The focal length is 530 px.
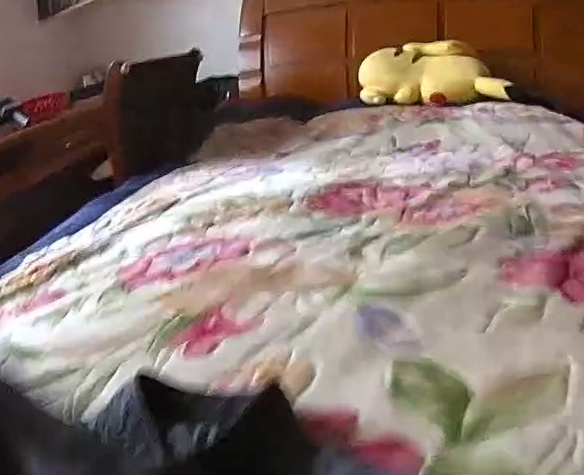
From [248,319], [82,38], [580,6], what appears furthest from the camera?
[82,38]

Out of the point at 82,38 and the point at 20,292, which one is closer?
the point at 20,292

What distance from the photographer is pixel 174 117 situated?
1590 mm

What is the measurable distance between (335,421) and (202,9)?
73.38 inches

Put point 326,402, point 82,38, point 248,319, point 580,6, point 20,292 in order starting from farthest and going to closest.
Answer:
point 82,38
point 580,6
point 20,292
point 248,319
point 326,402

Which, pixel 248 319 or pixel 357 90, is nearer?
pixel 248 319

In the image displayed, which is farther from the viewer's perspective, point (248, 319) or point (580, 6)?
point (580, 6)

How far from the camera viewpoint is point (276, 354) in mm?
487

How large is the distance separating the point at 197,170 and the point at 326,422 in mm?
1045

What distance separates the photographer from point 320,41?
5.774 ft

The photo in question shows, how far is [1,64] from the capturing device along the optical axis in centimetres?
182.1

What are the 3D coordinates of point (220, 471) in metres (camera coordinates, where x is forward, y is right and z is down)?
(0.294, -0.046, 0.133)

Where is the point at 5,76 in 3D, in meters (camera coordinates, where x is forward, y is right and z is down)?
(1.844, -1.126, -0.695)

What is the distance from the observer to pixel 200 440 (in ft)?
1.05

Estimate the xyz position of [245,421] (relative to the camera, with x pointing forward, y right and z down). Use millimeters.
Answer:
(328, -32, 114)

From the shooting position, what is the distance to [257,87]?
186.1cm

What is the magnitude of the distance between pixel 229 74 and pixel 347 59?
0.46m

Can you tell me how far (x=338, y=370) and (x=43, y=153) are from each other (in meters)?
1.51

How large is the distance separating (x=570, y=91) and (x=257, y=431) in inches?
62.07

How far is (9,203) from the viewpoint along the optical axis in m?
1.50

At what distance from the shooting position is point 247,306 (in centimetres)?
59.5

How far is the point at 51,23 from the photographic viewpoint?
201.4 centimetres

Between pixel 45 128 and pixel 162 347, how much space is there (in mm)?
1362
